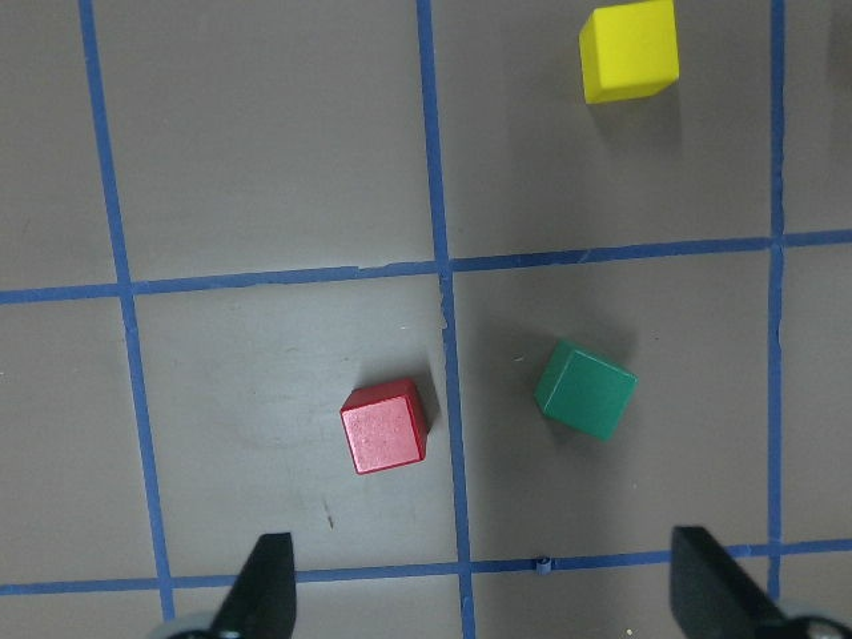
Approaching the red block seen at [382, 416] to sweep it over to the yellow block seen at [629, 40]: come at it from the left or right, in camera terms?
left
A sideways reach starts at the green block seen at [583, 392] and ends at the red block seen at [382, 416]. Which image direction is that, right or left?
left
